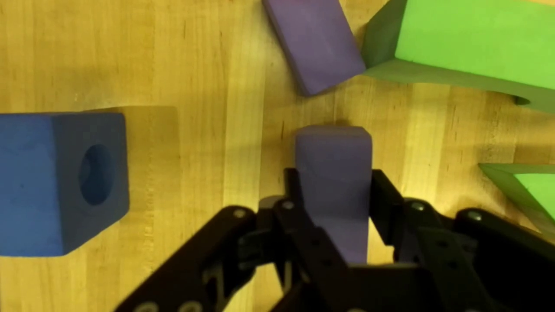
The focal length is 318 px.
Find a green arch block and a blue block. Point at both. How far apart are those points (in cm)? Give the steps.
Green arch block: pixel (476, 39), depth ≈ 15.2 cm
Blue block: pixel (26, 181), depth ≈ 16.2 cm
Difference in the image plane ≈ 23.3 cm
Depth difference = 16.2 - 15.2 = 1.0 cm
Distance = √(difference in the image plane² + depth difference²) = √(23.3² + 1.0²) = 23.3 cm
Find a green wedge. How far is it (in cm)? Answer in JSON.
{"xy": [538, 191], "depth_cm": 20.8}
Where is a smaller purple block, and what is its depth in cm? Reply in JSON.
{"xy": [319, 44], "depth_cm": 19.2}
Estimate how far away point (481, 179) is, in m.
0.245
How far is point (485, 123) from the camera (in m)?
0.239
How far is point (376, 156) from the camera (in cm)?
24.0
